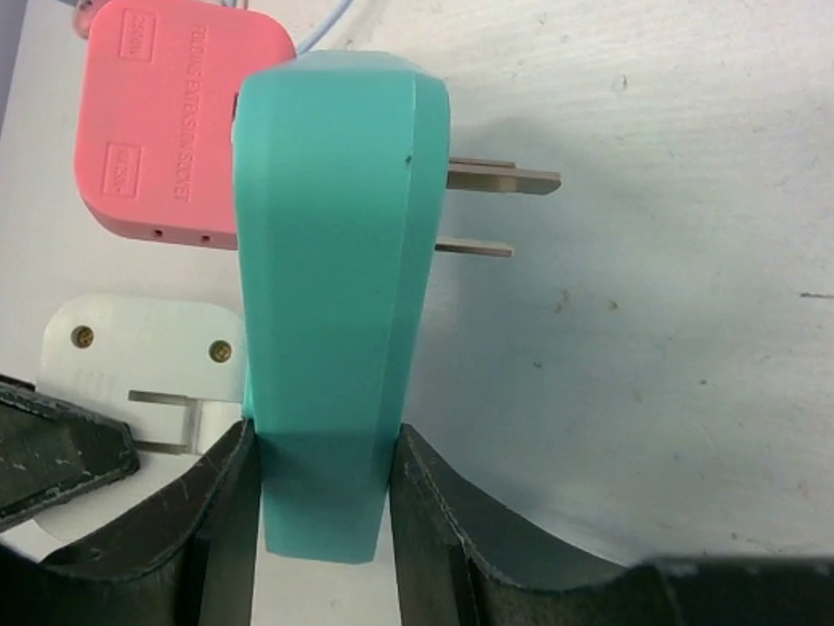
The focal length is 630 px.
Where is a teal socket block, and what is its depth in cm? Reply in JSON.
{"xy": [340, 135], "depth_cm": 8.9}
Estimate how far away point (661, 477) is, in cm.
16.0
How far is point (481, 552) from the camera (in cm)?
7.4
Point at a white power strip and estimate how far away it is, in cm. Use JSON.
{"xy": [157, 365], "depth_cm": 16.0}
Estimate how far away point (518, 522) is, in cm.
8.8
